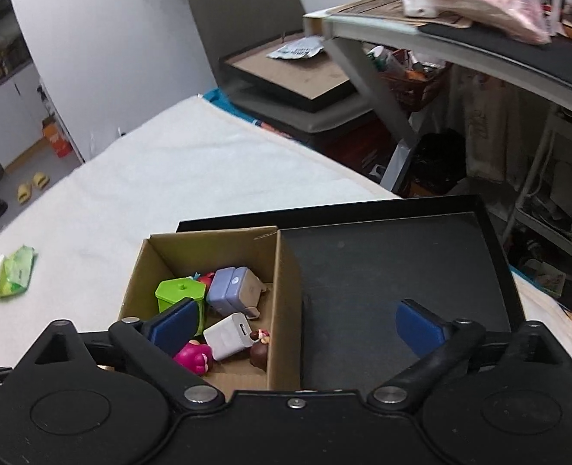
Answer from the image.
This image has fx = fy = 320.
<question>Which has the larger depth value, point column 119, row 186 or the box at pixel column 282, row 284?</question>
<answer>Point column 119, row 186.</answer>
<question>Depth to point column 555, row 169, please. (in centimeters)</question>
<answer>About 53 cm.</answer>
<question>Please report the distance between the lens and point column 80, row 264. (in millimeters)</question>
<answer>About 442 mm.</answer>
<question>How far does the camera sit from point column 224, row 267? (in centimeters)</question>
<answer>About 34 cm.</answer>
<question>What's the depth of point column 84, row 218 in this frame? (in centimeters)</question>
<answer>About 52 cm.</answer>
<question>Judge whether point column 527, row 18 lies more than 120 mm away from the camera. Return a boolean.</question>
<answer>True</answer>
